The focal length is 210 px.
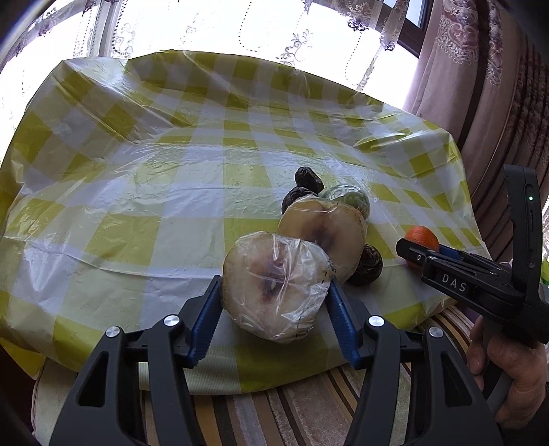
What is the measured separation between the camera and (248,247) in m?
0.121

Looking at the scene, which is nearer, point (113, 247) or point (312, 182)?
point (113, 247)

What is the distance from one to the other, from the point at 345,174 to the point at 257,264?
0.278 meters

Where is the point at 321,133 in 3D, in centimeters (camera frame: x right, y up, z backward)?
(11.6, 24.1, -49.8)

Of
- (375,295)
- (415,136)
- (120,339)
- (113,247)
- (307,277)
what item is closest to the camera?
(120,339)

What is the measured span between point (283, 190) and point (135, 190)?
6.67 inches

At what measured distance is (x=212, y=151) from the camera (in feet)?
0.964

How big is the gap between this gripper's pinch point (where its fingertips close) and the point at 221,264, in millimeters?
45

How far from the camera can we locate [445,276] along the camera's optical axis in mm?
109

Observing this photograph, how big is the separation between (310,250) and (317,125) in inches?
19.52

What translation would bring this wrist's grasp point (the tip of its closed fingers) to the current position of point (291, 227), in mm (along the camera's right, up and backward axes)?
(11, 35, -18)

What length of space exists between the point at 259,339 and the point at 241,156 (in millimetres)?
251

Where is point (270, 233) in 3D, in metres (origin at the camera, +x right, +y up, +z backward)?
(-0.003, -0.003, -0.129)

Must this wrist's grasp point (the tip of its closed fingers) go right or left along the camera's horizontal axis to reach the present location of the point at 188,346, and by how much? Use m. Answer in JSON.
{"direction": "left", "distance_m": 0.031}

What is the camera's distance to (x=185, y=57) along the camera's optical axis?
1.224 feet

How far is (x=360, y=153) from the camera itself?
18.82 inches

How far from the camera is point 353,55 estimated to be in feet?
1.555

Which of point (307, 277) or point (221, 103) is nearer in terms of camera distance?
point (307, 277)

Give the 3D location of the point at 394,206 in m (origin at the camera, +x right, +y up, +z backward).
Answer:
(0.186, 0.034, -0.296)

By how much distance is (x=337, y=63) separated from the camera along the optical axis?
1.633 feet

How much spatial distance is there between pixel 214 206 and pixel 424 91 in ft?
2.210

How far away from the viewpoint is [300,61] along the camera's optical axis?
0.487m

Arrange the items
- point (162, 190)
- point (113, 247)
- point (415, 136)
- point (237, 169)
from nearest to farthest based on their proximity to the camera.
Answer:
point (113, 247)
point (162, 190)
point (237, 169)
point (415, 136)

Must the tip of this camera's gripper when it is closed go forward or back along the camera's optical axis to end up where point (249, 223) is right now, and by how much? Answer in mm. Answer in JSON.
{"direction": "forward", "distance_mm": 60}

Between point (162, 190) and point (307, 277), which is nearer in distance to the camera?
point (307, 277)

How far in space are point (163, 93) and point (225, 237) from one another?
0.439 meters

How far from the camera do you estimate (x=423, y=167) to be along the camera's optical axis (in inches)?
16.68
